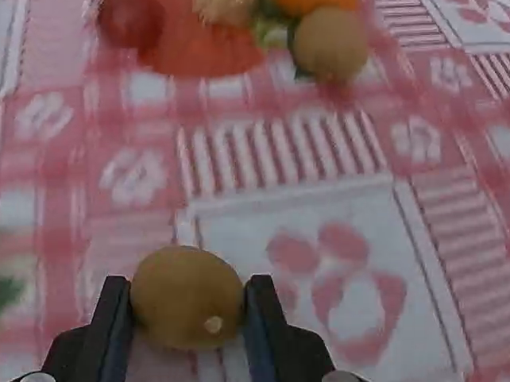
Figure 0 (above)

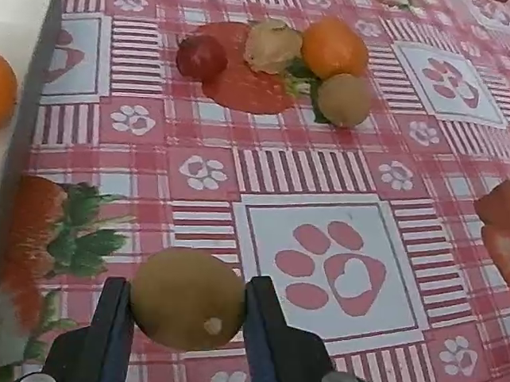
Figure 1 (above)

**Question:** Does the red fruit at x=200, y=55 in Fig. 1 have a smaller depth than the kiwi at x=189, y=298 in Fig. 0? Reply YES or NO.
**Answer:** NO

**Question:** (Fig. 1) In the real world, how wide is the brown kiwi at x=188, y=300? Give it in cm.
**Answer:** 2.7 centimeters

